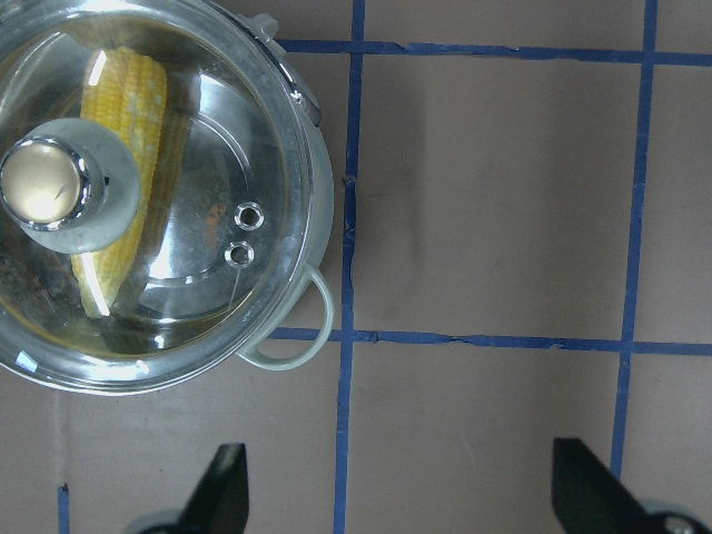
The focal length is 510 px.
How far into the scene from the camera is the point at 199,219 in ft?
1.20

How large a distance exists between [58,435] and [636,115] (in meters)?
0.57

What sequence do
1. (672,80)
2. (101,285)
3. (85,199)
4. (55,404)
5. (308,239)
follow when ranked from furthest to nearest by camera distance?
1. (55,404)
2. (672,80)
3. (101,285)
4. (308,239)
5. (85,199)

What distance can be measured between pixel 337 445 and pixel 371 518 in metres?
0.07

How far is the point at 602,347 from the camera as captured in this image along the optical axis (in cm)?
43.6

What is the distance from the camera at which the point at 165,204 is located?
1.185 feet

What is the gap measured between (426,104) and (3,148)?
307mm

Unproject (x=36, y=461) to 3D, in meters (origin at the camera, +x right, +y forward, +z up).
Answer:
(-0.292, 0.457, -0.177)

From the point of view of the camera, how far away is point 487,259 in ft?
1.42

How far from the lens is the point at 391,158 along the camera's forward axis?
1.403 ft

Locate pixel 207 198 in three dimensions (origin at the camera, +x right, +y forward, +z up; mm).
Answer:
(-111, 367, 46)

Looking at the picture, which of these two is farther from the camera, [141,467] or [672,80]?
[141,467]

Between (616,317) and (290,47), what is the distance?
0.35 metres

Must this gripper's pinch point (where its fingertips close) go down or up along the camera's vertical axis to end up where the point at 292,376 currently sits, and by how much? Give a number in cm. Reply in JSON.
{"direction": "down", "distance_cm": 3.7}

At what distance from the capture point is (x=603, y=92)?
42.0 cm

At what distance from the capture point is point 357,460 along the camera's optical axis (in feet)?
1.47

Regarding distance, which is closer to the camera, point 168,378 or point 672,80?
point 168,378

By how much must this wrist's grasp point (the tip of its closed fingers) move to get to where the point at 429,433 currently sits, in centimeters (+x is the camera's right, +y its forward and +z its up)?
(4.7, 28.5, -8.7)

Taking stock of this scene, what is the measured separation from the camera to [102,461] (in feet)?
1.49

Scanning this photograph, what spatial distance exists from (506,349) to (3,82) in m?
0.41

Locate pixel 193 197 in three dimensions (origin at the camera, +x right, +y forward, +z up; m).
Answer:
(-0.121, 0.366, 0.047)

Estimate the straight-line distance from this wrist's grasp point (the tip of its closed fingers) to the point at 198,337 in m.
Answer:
0.19

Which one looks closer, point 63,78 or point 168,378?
point 168,378

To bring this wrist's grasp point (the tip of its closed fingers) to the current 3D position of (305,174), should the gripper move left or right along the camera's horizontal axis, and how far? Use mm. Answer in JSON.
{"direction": "left", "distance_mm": 44}

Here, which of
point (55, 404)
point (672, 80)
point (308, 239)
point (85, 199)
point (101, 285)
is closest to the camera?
point (85, 199)

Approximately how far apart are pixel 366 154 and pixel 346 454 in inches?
10.19

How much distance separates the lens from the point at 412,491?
0.45m
